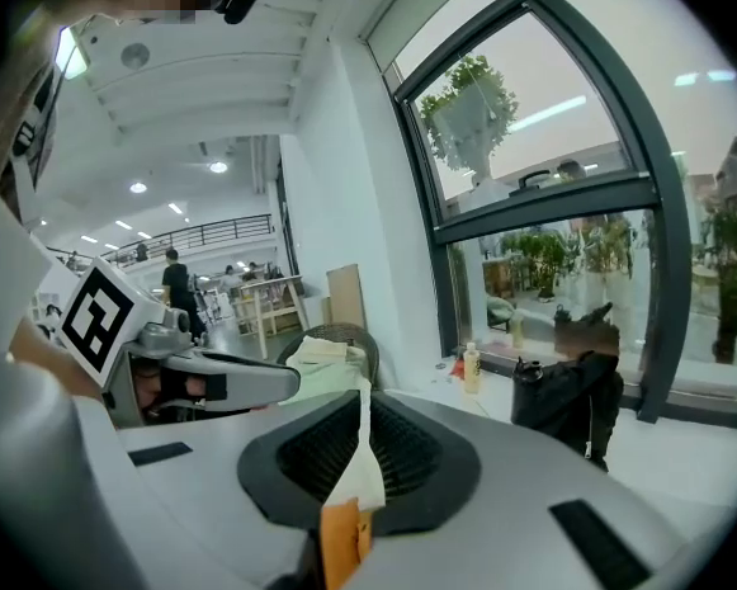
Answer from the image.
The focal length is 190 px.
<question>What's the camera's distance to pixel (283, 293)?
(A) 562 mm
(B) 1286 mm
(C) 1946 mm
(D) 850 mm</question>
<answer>(C) 1946 mm</answer>
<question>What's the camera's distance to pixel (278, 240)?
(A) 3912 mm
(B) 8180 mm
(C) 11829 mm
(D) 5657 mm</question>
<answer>(D) 5657 mm</answer>
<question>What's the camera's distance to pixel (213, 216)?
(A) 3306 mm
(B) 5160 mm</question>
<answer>(B) 5160 mm</answer>
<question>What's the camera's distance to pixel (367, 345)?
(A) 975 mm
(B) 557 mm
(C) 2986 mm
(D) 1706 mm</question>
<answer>(A) 975 mm</answer>
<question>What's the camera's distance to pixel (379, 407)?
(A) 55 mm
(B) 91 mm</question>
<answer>(B) 91 mm</answer>
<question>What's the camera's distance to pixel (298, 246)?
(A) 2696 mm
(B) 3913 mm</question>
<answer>(A) 2696 mm</answer>
